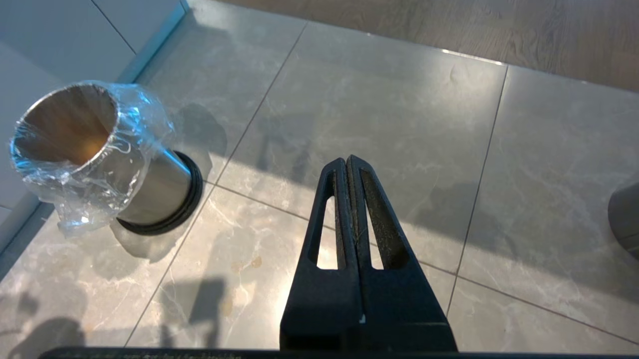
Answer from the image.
### Measure longest side of the trash bin at (96, 163).
34.4 cm

### please estimate depth for the trash bin at (96, 163)
50.7 cm

